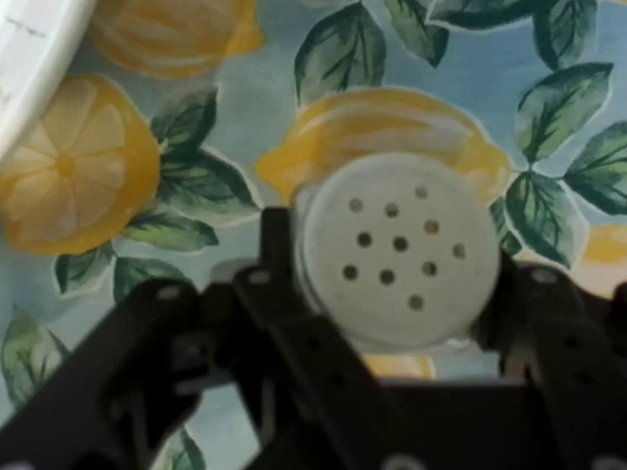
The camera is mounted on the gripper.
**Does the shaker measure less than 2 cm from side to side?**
nope

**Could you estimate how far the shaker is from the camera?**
13.6 cm

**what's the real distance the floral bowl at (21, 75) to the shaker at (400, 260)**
12.8 cm

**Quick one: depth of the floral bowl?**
18.5 cm

